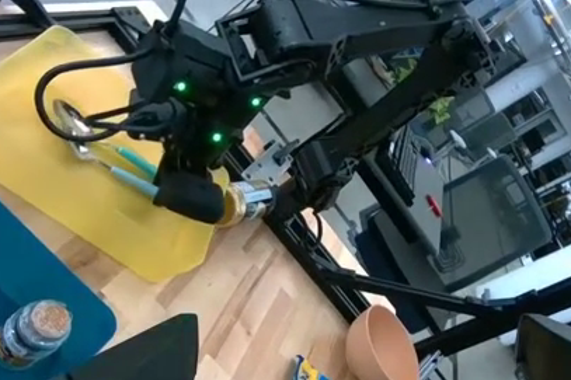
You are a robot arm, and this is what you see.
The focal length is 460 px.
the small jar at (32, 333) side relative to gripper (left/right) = left
